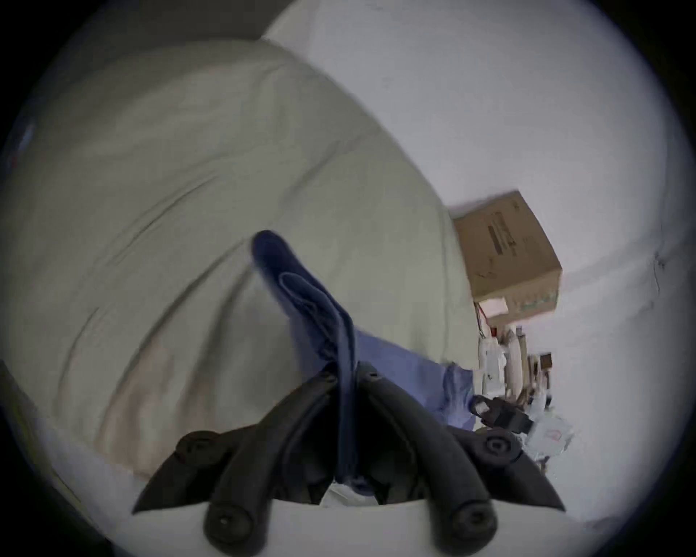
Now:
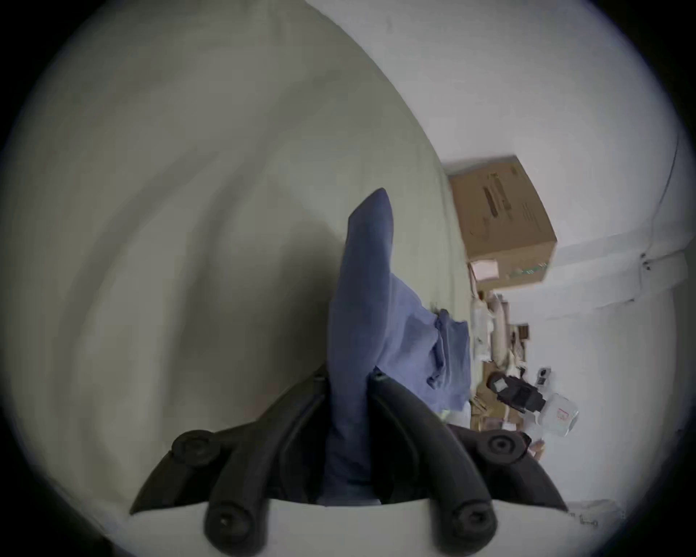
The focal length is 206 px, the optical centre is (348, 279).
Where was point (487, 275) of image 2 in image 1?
[496, 312]
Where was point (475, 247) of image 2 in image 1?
[481, 287]
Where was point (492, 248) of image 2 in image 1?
[498, 285]
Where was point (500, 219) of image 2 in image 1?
[504, 256]
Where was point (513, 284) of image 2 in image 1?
[526, 316]
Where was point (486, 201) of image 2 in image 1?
[491, 239]
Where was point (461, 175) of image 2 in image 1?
[465, 217]
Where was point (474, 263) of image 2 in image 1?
[482, 302]
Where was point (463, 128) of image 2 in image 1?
[462, 170]
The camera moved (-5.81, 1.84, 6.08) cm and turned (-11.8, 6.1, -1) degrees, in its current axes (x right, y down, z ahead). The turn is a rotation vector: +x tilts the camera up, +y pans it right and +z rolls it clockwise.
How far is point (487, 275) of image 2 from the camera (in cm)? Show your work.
In image 1: (496, 312)
Lens distortion: too large to triangulate
Depth ≈ 98.2 cm
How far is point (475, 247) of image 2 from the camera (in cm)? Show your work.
In image 1: (481, 287)
Lens distortion: too large to triangulate
Depth ≈ 90.6 cm
